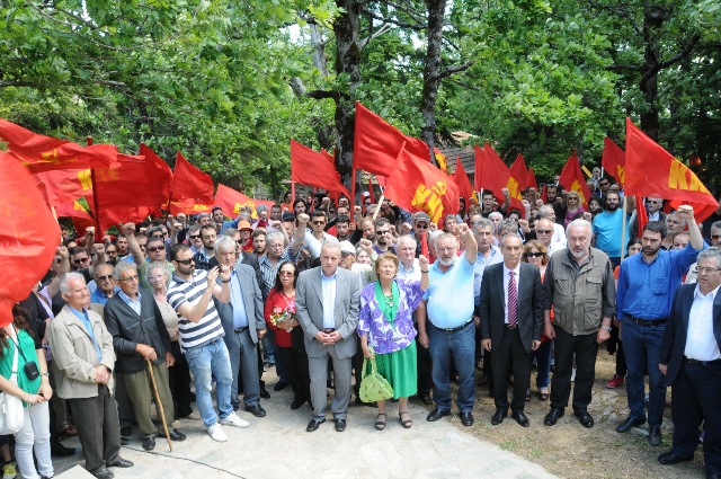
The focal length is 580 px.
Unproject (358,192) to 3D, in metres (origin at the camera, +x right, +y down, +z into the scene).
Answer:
(-0.04, -1.12, 13.84)

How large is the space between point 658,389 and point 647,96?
9.99m

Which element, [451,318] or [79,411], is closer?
[79,411]

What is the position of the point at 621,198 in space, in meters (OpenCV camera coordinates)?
(4.54, -0.71, 10.17)

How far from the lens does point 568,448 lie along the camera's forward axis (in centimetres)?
578

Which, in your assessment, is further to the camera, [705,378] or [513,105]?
[513,105]

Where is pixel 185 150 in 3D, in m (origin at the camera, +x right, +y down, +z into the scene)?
(-6.25, -3.18, 20.84)

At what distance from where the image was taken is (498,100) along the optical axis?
35.7 feet

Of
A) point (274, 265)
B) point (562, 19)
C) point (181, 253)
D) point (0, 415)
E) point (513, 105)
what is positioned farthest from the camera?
point (562, 19)

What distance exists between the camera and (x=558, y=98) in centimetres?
1016

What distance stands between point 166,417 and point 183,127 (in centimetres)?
998

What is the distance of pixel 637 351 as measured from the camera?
5.96 m

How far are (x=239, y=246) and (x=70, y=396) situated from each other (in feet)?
9.67

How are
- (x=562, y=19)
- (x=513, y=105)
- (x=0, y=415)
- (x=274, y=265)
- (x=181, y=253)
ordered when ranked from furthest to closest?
(x=562, y=19) > (x=513, y=105) > (x=274, y=265) > (x=181, y=253) > (x=0, y=415)

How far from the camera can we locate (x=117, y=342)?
5.61 meters

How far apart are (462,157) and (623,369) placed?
27336mm

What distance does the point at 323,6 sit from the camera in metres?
7.51

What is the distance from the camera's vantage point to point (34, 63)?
21.9 feet

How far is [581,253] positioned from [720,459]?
7.10ft

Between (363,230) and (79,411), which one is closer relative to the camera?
(79,411)

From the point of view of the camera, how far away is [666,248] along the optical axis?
6.94 metres

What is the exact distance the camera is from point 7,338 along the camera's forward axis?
4.78 m

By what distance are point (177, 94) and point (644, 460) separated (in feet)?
22.5
